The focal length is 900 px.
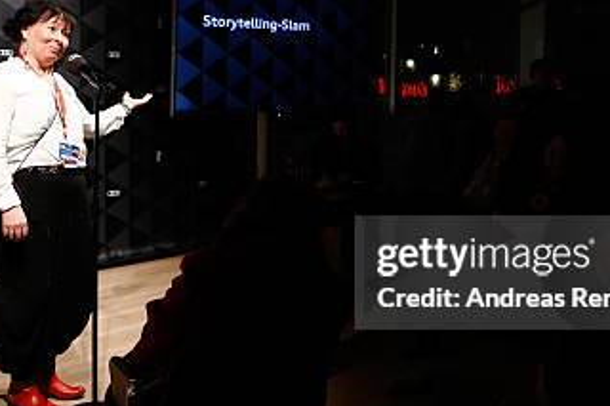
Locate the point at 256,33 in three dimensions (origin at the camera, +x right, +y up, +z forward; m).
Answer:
(-0.32, 1.13, 5.94)

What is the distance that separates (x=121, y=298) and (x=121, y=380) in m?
3.11

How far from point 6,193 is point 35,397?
86 cm

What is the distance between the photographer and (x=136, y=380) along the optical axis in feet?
7.68

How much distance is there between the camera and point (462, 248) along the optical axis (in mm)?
5099

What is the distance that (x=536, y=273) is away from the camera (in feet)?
17.0

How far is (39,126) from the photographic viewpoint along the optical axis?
337 centimetres

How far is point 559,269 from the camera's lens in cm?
504

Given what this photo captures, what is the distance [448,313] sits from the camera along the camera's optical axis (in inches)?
199

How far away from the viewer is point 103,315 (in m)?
5.05

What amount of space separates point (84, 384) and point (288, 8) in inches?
123

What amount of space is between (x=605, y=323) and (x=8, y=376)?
9.32 ft

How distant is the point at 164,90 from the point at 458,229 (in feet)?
8.24

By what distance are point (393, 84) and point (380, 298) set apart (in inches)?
93.2

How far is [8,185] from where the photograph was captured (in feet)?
10.7

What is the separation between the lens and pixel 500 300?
209 inches

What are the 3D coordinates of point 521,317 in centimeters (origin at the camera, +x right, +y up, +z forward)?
(122, -64, 524)

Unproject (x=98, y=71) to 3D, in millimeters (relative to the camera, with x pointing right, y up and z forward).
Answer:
(-758, 481, 3241)
